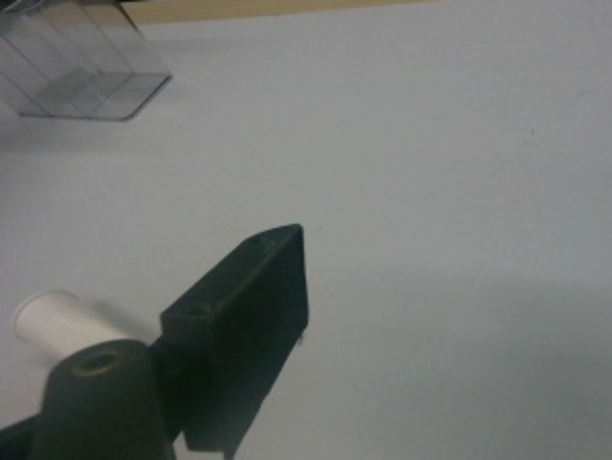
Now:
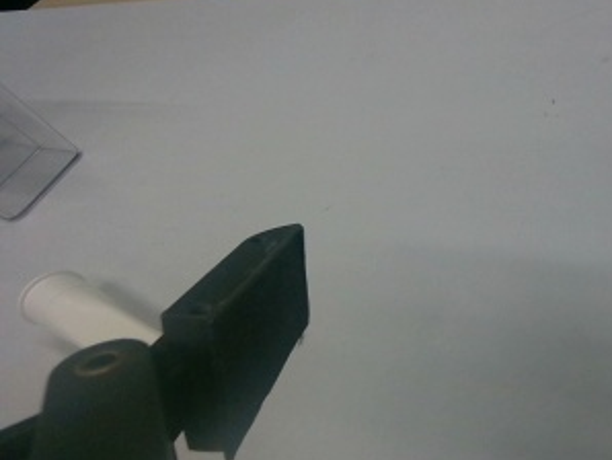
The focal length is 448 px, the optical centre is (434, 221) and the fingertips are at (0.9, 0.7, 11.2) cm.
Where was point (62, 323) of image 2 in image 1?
[54, 342]
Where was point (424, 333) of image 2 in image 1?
[420, 347]
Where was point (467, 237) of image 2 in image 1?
[458, 258]
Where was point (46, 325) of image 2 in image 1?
[38, 344]
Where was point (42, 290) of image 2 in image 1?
[35, 309]
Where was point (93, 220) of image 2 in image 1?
[85, 240]
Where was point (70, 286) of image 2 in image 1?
[64, 305]
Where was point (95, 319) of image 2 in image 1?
[87, 337]
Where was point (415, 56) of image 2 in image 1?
[406, 82]
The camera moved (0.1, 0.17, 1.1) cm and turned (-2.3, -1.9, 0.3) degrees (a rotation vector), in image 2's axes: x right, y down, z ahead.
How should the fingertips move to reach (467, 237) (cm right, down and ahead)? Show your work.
In image 1: (458, 258)
Lens distortion: small
Corrected for the turn = (458, 258) rotated by (2.3, 1.9, -0.3) degrees = (473, 240)
Disparity in x = 473 - 467 = 6 px, too small to triangulate
Estimated depth ~ 19.5 cm
Right of the camera = (x - centre x) * depth / focal length = (467 - 434) * 19.5 / 448 = 1.4 cm
Down from the camera = (y - centre y) * depth / focal length = (237 - 221) * 19.5 / 448 = 0.7 cm
Offset = (right, down, depth) - fingertips = (1.4, 0.7, 19.5) - (0.9, 0.7, 11.2) = (0.5, 0.0, 8.3) cm
Between the fingers? no
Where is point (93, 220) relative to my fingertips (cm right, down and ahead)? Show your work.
In image 1: (85, 240)
Lens distortion: small
Corrected for the turn = (85, 240) rotated by (2.3, 1.9, -0.3) degrees = (109, 223)
Disparity in x = 109 - 93 = 16 px
Pixels from centre = 109 - 434 = -325 px
Depth = (focal length * move right - pixels from centre * move ahead) / disparity = (448 * 0.1 - (-325) * 1.1) / 16 = (44.8 - (-357.5)) / 16 = 402.3 / 16 = 25.1 cm
Right of the camera ~ -19.3 cm
Down from the camera ~ 0.0 cm
Offset = (right, down, depth) - fingertips = (-19.3, 0.0, 25.1) - (0.9, 0.7, 11.2) = (-20.2, -0.7, 13.9) cm
Between the fingers? no
